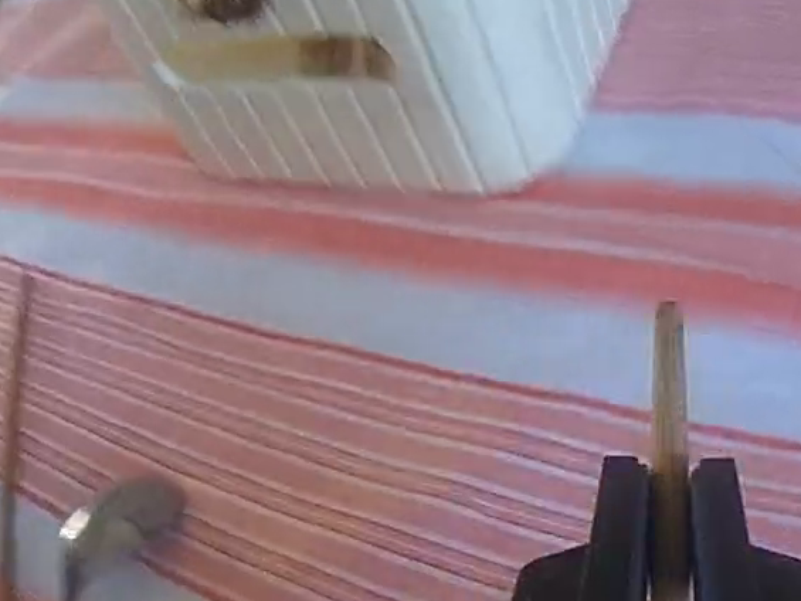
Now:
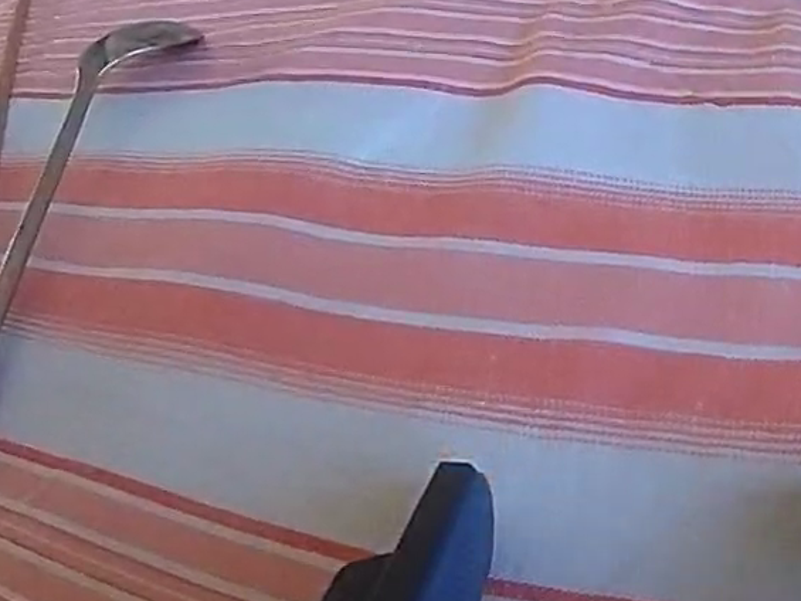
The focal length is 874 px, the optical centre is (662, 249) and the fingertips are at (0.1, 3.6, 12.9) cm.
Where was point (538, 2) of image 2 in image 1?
[508, 562]
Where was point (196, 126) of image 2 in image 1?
out of view
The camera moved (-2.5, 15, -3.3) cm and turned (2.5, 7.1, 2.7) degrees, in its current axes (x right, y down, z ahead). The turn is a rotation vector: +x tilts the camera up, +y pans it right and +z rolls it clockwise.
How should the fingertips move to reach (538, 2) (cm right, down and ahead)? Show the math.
In image 1: (508, 562)
Lens distortion: significant, but it mostly cancels in the depth
Without the rotation = (508, 562) rotated by (-2.5, -7.1, -2.7) degrees = (406, 626)
Disparity in y = 626 − 2 = 624 px
Pixels from centre = 626 − 249 = 377 px
Depth = (focal length × move down − pixels from centre × move ahead) / disparity = (874 × 15 − 377 × (-3.3)) / 624 = (13110 − (-1244.1)) / 624 = 14354.1 / 624 = 23.0 cm
Right of the camera ≈ -3.4 cm
Down from the camera ≈ -6.7 cm
Offset = (right, down, depth) − fingertips = (-3.4, -6.7, 23.0) − (0.1, 3.6, 12.9) = (-3.5, -10.3, 10.1) cm
If I closed now, would that point be between the fingertips? no
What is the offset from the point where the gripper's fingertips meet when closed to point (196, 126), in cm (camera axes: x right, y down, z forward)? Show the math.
In image 1: out of view, so can't triangulate
Depth by eye ≈ 19.8 cm
Right of the camera ≈ -11.9 cm
Down from the camera ≈ -3.1 cm
Offset = (right, down, depth) − fingertips = (-11.9, -3.1, 19.8) − (0.1, 3.6, 12.9) = (-12.0, -6.7, 6.9) cm
If I closed now, would that point be between the fingertips? no
